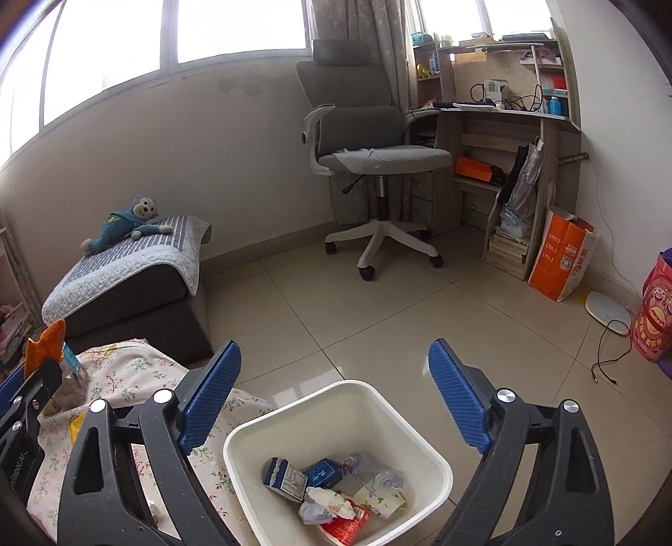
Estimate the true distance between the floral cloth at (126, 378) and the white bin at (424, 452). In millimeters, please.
503
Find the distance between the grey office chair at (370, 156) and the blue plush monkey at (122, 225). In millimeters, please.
914
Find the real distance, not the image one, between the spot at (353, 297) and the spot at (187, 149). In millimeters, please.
986
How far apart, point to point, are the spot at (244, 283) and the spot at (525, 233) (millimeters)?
1250
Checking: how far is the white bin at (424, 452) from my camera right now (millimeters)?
235
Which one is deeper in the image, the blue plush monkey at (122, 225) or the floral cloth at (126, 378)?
blue plush monkey
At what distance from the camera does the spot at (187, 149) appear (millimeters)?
937
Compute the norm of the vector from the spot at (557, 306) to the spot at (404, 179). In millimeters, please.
1006
